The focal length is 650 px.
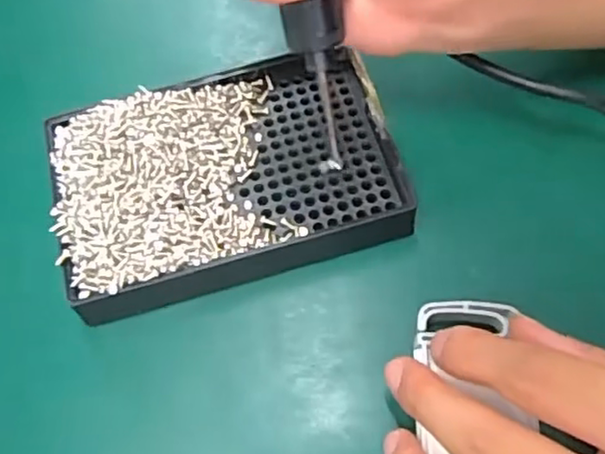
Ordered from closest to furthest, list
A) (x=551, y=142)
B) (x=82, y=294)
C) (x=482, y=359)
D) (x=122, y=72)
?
(x=482, y=359) < (x=82, y=294) < (x=551, y=142) < (x=122, y=72)

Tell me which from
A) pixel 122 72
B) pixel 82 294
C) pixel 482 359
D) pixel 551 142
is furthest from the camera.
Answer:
pixel 122 72

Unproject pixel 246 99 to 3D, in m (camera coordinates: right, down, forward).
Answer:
(-0.024, -0.056, 0.286)

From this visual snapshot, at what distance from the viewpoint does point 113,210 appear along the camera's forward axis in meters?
0.25

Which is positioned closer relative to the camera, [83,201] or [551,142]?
[83,201]

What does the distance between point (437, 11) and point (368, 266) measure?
0.10 metres

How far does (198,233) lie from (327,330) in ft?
0.21

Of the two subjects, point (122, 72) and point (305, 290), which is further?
point (122, 72)

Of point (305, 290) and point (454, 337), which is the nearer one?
point (454, 337)

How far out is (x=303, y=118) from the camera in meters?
0.28

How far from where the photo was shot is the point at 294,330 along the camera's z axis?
0.838ft

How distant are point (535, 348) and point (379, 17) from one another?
0.387 feet

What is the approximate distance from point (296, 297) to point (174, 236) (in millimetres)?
54

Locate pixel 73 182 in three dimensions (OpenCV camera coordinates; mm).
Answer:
(-91, -18, 260)

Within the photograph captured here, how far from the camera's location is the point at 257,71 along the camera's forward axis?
290 millimetres

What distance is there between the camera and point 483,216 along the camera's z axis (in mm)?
270

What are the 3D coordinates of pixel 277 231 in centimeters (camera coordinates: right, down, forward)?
(-1.0, 0.2, 25.9)

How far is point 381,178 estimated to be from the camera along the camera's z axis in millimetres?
269

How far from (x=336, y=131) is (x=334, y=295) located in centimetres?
7.0

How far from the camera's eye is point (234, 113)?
0.927 feet

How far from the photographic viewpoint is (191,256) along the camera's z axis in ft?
0.81

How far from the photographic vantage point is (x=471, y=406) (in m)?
0.19

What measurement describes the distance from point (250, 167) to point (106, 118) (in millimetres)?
63
